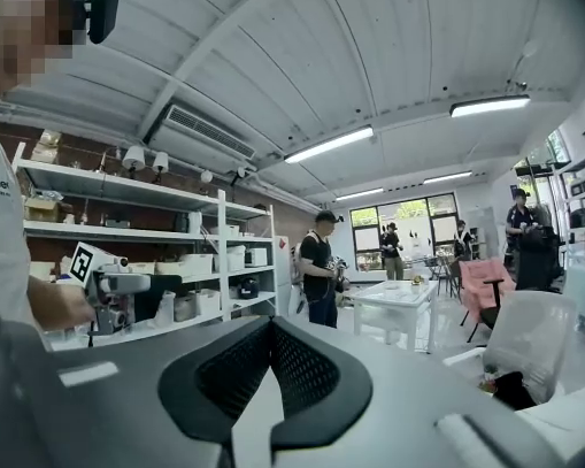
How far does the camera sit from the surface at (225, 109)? It's 152.4 cm away.
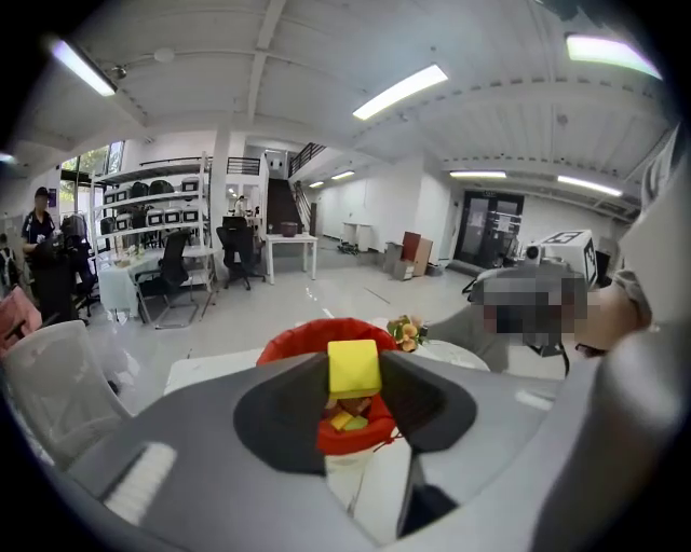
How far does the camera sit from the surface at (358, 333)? It's 25.2 cm away.
